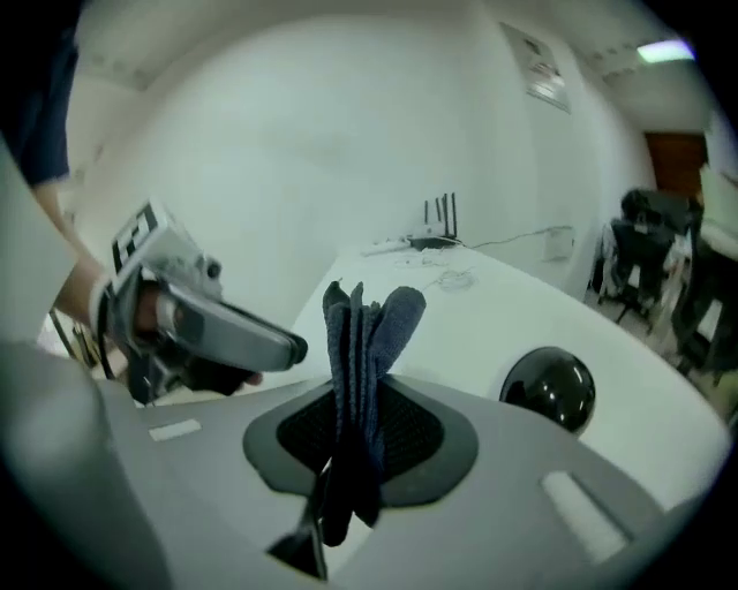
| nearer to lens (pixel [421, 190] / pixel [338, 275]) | pixel [338, 275] |
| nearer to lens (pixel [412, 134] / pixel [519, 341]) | pixel [519, 341] |
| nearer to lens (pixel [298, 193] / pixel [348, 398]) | pixel [348, 398] |
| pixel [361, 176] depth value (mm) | 806 |
